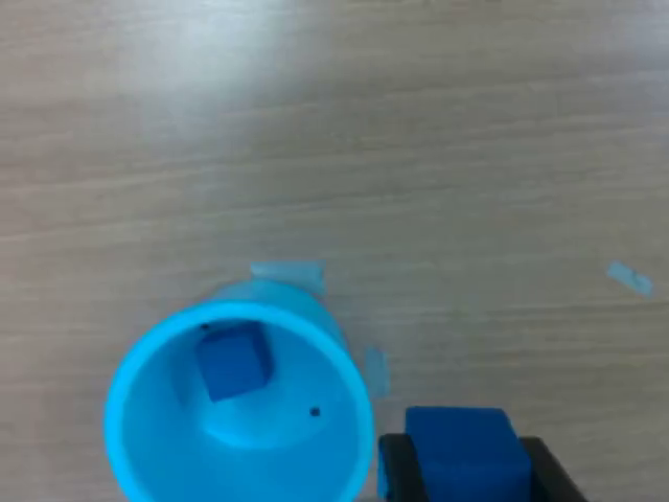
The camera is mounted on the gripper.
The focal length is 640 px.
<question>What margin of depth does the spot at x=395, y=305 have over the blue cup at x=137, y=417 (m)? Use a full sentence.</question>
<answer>Seen from the camera, the spot at x=395, y=305 lies further off than the blue cup at x=137, y=417 by about 0.050 m.</answer>
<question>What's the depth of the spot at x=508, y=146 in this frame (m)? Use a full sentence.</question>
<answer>As far as I can tell, the spot at x=508, y=146 is 0.291 m from the camera.</answer>
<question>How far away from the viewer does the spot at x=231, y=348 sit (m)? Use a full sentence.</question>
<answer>Looking through the camera, the spot at x=231, y=348 is about 0.280 m away.</answer>
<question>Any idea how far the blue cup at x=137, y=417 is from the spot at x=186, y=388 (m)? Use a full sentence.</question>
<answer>The spot at x=186, y=388 lies at a distance from the blue cup at x=137, y=417 of about 0.050 m.</answer>
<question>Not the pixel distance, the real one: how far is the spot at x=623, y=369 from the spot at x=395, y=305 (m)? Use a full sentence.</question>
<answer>A string stretched from the spot at x=623, y=369 to the spot at x=395, y=305 would measure 0.114 m.</answer>
